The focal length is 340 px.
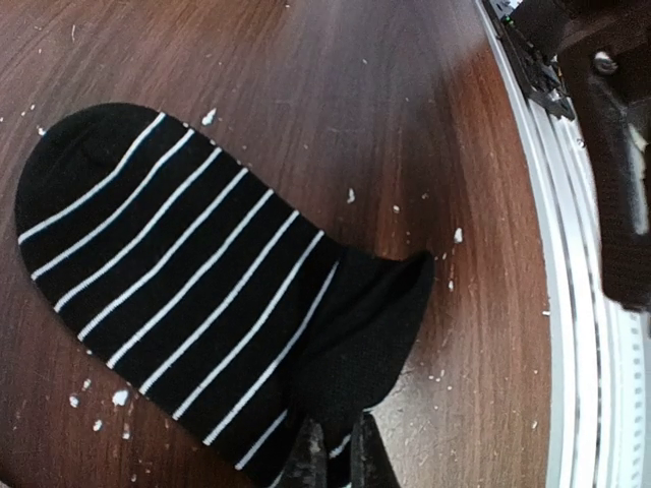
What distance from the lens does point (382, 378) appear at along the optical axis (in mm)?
91

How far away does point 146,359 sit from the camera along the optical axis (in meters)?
0.084

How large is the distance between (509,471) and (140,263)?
166mm

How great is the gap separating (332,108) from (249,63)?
44mm

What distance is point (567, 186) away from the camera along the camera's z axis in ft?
0.672

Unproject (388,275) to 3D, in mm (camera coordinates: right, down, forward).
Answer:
(17, 7, 108)

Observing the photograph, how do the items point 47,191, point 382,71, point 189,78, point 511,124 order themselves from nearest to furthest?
point 47,191, point 189,78, point 382,71, point 511,124

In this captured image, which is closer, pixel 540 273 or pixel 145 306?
pixel 145 306

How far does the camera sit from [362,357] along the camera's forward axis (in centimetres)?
9.1

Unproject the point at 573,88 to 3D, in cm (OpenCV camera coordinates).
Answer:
(6.7, -4.6, 7.2)

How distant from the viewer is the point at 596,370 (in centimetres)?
15.8

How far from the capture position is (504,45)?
0.253 metres

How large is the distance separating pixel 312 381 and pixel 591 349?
17.9cm

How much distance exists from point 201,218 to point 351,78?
0.345 ft

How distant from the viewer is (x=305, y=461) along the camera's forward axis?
6.7 cm

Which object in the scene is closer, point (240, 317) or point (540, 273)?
point (240, 317)

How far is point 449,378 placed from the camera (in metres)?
0.121

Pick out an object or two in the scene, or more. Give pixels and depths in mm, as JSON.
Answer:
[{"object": "black striped sock", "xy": [203, 295], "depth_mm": 95}]
